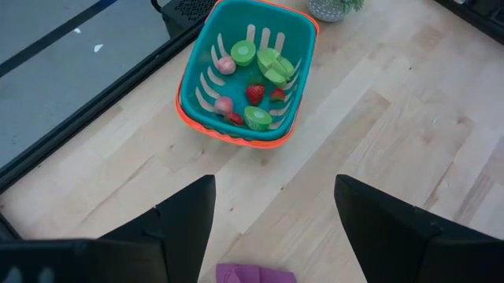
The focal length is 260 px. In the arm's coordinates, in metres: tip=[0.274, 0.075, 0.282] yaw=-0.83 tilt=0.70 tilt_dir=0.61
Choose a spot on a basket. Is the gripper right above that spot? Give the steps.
Basket: at (261, 22)
Spot straight below the gripper: (241, 221)
Offset right in the picture ≈ 0.027 m
Offset up in the picture ≈ 0.314 m
Picture right, in the arm's axes = (cos(yaw), sin(yaw)) = (cos(-0.83), sin(-0.83)) = (0.675, -0.738)
Picture up, in the arm's axes = (-sin(yaw), cos(yaw)) = (0.738, 0.675)
Move = offset right × picture right + offset up × picture up = 0.027 × (0.675, -0.738) + 0.314 × (0.738, 0.675) = (0.250, 0.192) m
Target = tip + move = (0.274, 0.075) + (0.250, 0.192) = (0.524, 0.267) m
Length of the move = √(0.250² + 0.192²) = 0.315 m
Lined up (within 0.02 m)? 0.315 ≥ 0.02, so no
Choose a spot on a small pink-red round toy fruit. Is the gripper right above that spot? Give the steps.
Small pink-red round toy fruit: at (226, 66)
Spot straight below the gripper: (241, 221)
Offset right in the picture ≈ -0.030 m
Offset up in the picture ≈ 0.251 m
Picture right, in the arm's axes = (cos(yaw), sin(yaw)) = (cos(-0.83), sin(-0.83)) = (0.675, -0.738)
Picture up, in the arm's axes = (-sin(yaw), cos(yaw)) = (0.738, 0.675)
Move = offset right × picture right + offset up × picture up = -0.030 × (0.675, -0.738) + 0.251 × (0.738, 0.675) = (0.165, 0.192) m
Target = tip + move = (0.274, 0.075) + (0.165, 0.192) = (0.439, 0.267) m
Length of the move = √(0.165² + 0.192²) = 0.253 m
Lined up (within 0.02 m)? 0.253 ≥ 0.02, so no
